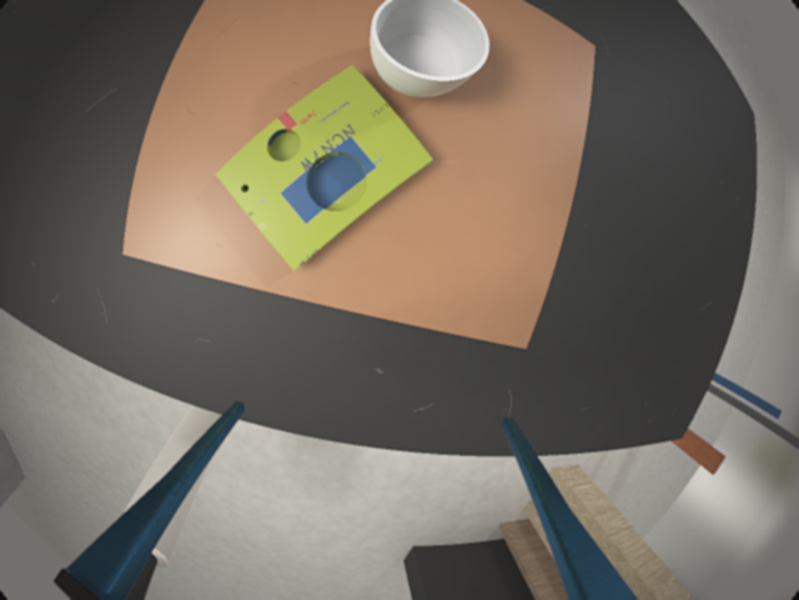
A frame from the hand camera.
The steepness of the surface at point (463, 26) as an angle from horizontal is 86 deg.
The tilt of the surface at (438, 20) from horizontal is 81 deg.
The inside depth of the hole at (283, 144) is 0.9 centimetres.
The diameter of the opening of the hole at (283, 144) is 1.9 centimetres.
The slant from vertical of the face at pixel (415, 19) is 11 deg.
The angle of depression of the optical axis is 73 deg.
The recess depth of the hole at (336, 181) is 1.0 centimetres.
